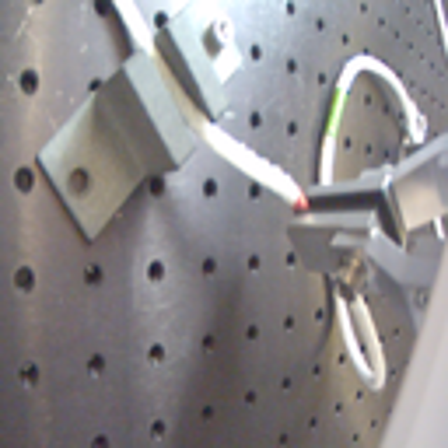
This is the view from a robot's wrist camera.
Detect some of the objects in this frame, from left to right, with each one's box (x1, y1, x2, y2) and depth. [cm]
gray metal bracket: [38, 52, 192, 242], 11.5 cm
gray metal bracket: [154, 0, 242, 119], 11.2 cm

